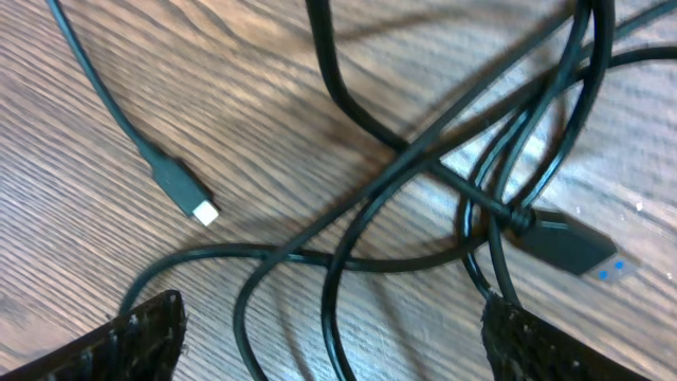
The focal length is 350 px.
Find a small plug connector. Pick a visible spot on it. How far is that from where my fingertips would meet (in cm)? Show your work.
Where the fingertips would meet: pixel (336, 312), depth ≈ 9.5 cm
Small plug connector: pixel (561, 239), depth ≈ 11.8 cm
Forward = object depth - fingertip depth = 11.8 - 9.5 = 2.3 cm
Right of the fingertips ≈ 7.7 cm
Down from the fingertips ≈ -1.7 cm
Distance = √(forward² + right² + down²) = √(2.3² + 7.7² + (-1.7)²) = 8.2 cm
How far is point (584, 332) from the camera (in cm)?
12.3
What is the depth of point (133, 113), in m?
0.143
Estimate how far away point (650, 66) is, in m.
0.116
